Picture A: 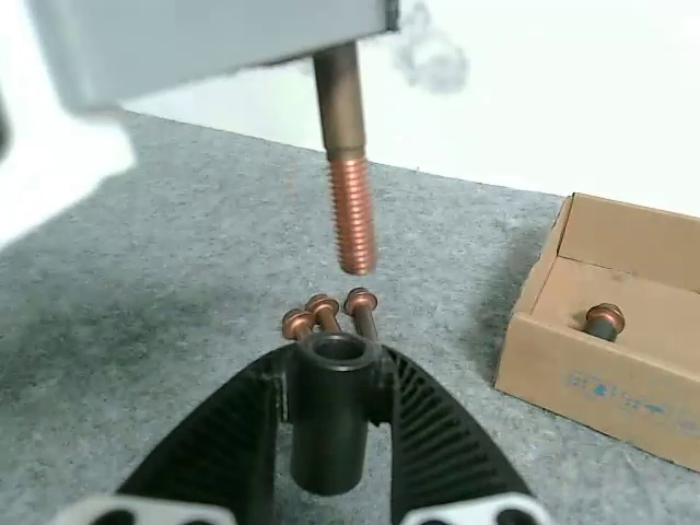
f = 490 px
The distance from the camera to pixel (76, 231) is 390 mm.
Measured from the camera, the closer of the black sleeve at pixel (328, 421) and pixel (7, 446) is the black sleeve at pixel (328, 421).
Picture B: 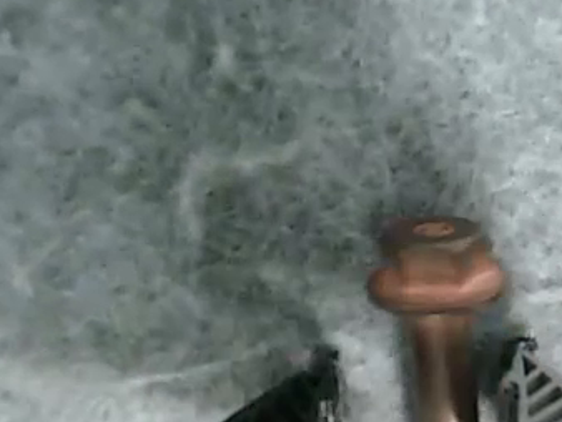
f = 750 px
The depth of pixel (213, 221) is 106 mm.
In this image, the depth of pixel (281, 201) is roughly 106 mm.
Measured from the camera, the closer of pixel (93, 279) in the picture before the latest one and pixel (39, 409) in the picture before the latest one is pixel (39, 409) in the picture before the latest one.
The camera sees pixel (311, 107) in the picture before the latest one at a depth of 528 mm.
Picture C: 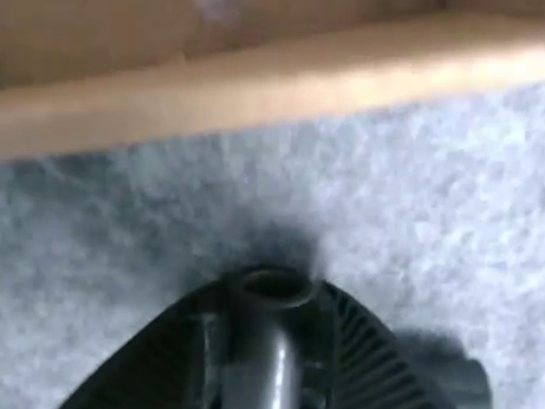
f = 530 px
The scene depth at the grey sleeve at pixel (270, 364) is 106 mm.
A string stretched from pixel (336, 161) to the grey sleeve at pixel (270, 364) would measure 43 mm.
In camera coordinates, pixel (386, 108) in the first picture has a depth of 490 mm.
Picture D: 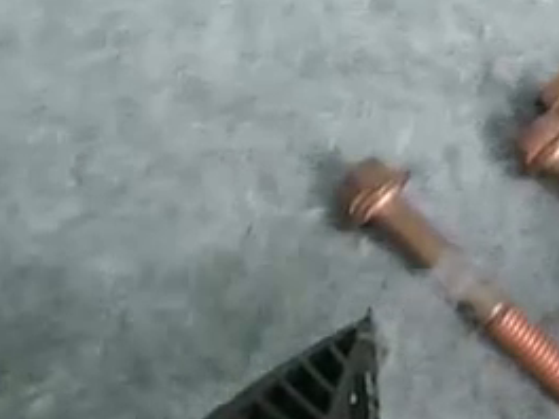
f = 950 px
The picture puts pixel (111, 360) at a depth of 197 mm.
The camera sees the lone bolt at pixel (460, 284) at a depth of 222 mm.
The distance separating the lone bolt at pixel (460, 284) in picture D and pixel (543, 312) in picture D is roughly 21 mm.
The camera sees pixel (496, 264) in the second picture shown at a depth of 98 mm.
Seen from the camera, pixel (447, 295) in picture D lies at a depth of 220 mm.
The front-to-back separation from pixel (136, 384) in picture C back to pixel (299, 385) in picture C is 23 mm.
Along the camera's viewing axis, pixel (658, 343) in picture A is 290 mm out.
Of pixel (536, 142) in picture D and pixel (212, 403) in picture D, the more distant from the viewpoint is pixel (536, 142) in picture D.
